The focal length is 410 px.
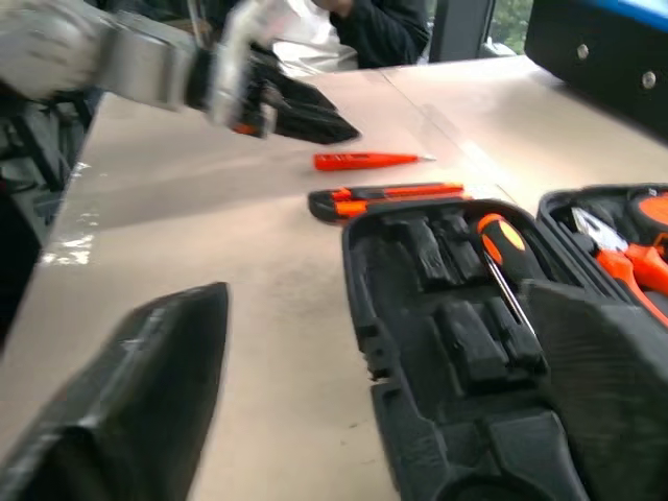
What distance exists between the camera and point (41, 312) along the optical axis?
0.262m

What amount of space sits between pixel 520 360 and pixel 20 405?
0.265 meters

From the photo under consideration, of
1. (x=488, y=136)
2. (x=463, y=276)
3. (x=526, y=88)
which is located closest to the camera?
(x=463, y=276)

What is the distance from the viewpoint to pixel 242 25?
0.288 metres

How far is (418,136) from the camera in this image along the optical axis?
0.418m

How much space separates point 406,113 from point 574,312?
418 millimetres

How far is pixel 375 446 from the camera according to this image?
19.8cm

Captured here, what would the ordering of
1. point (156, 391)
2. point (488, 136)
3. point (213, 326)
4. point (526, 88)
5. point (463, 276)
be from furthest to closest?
1. point (526, 88)
2. point (488, 136)
3. point (463, 276)
4. point (213, 326)
5. point (156, 391)

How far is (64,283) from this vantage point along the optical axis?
11.03 inches

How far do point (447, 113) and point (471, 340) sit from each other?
1.037 ft

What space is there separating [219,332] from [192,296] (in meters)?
0.015

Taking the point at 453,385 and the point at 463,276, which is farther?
the point at 463,276

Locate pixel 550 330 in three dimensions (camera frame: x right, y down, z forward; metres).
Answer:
(0.047, 0.017, 0.087)

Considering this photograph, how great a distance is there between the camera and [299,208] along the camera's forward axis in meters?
0.339

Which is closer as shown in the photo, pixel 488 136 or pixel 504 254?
pixel 504 254

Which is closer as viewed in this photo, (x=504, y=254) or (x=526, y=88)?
(x=504, y=254)

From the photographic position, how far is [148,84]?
29.2cm

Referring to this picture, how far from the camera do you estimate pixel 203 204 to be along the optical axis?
344mm

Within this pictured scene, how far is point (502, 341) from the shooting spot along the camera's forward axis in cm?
22.2

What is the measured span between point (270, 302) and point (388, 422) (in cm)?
11.1

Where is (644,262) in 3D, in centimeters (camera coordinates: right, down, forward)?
(19.4, 0.6, 25.1)

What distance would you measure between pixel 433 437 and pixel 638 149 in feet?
1.186

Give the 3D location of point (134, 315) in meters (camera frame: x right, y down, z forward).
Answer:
(-0.035, 0.011, 0.072)
